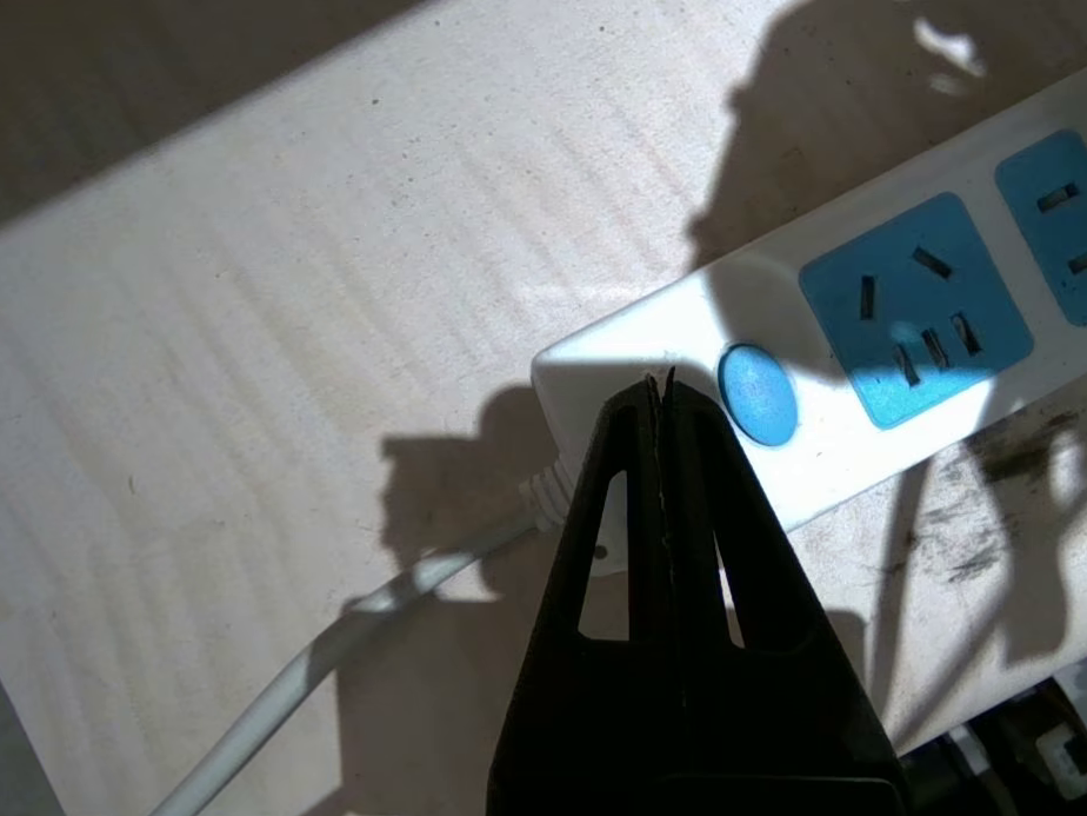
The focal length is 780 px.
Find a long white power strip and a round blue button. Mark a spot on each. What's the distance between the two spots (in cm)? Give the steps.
Long white power strip: pixel (734, 307), depth ≈ 16.3 cm
Round blue button: pixel (749, 372), depth ≈ 16.2 cm
Difference across the image ≈ 1.4 cm
Depth difference = 16.3 - 16.2 = 0.1 cm
Distance = √(difference across the image² + depth difference²) = √(1.4² + 0.1²) = 1.4 cm
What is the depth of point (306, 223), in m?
0.208
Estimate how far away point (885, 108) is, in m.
0.202
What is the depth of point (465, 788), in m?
0.200
